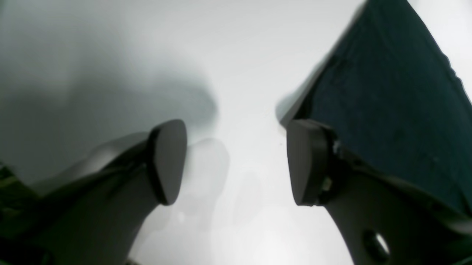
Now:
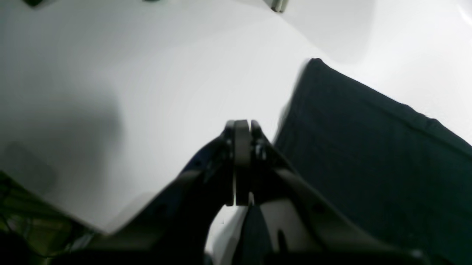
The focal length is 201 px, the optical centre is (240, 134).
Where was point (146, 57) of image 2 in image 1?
out of view
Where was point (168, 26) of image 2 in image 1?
out of view
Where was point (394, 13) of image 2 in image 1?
out of view
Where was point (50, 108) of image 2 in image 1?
out of view
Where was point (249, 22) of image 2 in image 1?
out of view
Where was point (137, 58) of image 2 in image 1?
out of view
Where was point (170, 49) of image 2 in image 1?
out of view
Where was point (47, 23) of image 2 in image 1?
out of view
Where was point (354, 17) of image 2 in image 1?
out of view
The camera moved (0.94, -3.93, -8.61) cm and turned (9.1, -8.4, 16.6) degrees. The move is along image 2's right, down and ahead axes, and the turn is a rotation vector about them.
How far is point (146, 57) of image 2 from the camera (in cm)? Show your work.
In image 1: out of view, so can't triangulate
Estimated depth ≈ 32.6 cm
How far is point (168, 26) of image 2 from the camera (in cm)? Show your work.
In image 1: out of view, so can't triangulate
Estimated depth ≈ 36.2 cm
